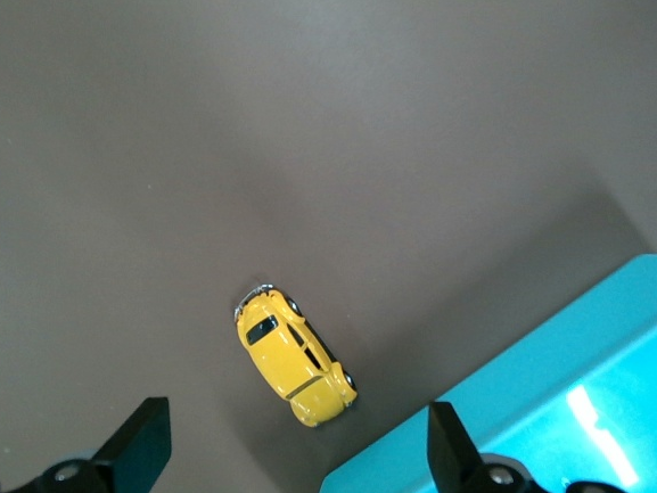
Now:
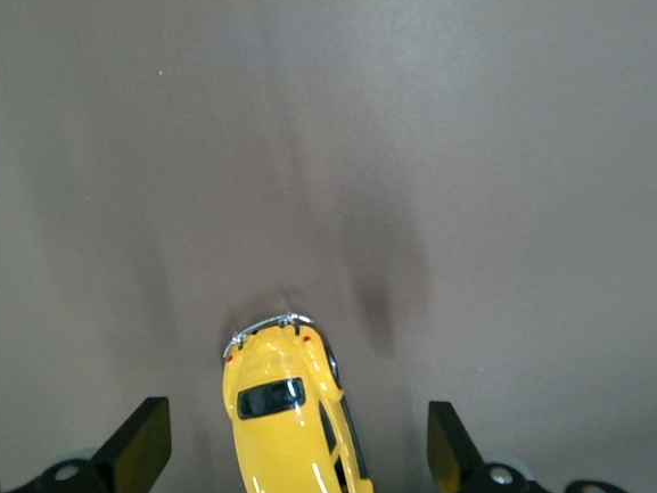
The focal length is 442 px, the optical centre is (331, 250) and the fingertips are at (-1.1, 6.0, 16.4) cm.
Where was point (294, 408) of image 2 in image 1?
[274, 329]
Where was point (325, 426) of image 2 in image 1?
[294, 335]
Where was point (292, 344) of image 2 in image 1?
[265, 300]
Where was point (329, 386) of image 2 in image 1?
[293, 316]
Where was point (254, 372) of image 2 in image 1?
[250, 321]
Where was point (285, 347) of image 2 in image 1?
[262, 303]
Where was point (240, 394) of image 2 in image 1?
[247, 334]
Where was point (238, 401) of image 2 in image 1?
[247, 338]
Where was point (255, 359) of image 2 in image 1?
[249, 315]
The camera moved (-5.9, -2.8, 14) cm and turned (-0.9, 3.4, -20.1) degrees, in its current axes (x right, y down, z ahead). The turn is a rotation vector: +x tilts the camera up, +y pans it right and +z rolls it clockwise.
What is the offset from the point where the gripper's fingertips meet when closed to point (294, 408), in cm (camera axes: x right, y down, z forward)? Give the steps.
Match in image 1: (274, 329)
Lens distortion: small
Corrected for the turn = (274, 329) rotated by (0.9, -3.4, 20.1) degrees = (225, 294)
Shift in y = 294 - 408 = -114 px
Pixels from centre = 294 - 250 = 44 px
Depth = (focal length * move down - pixels from centre * move ahead) / shift = (442 * (-2.8) - 44 * 14) / (-114) = (-1237.6 - 616) / (-114) = -1853.6 / (-114) = 16.3 cm
Right of the camera = (x - centre x) * depth / focal length = (294 - 331) * 16.3 / 442 = -1.4 cm
Down from the camera = (y - centre y) * depth / focal length = (408 - 250) * 16.3 / 442 = 5.8 cm
Offset = (right, down, depth) - fingertips = (-1.4, 5.8, 16.3) - (-1.1, 6.0, 16.4) = (-0.3, -0.2, -0.1) cm
Is that point where the fingertips would close? yes
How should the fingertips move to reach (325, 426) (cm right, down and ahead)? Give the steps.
Match in image 1: (294, 335)
Lens distortion: small
Corrected for the turn = (294, 335) rotated by (0.9, -3.4, 20.1) degrees = (242, 306)
Shift in y = 306 - 426 = -120 px
Pixels from centre = 306 - 250 = 56 px
Depth = (focal length * move down - pixels from centre * move ahead) / shift = (442 * (-2.8) - 56 * 14) / (-120) = (-1237.6 - 784) / (-120) = -2021.6 / (-120) = 16.8 cm
Right of the camera = (x - centre x) * depth / focal length = (325 - 331) * 16.8 / 442 = -0.2 cm
Down from the camera = (y - centre y) * depth / focal length = (426 - 250) * 16.8 / 442 = 6.7 cm
Offset = (right, down, depth) - fingertips = (-0.2, 6.7, 16.8) - (-1.1, 6.0, 16.4) = (0.9, 0.7, 0.4) cm
Is that point where the fingertips would close? yes
